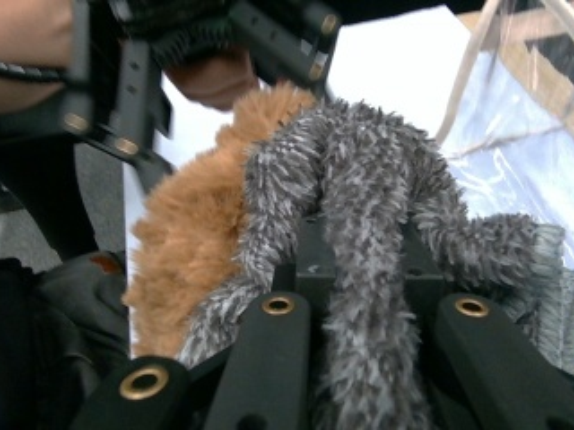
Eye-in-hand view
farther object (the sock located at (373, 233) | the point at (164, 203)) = The point at (164, 203)
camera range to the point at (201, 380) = 6.5 cm
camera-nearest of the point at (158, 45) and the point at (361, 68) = The point at (158, 45)
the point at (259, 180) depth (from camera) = 10.0 cm
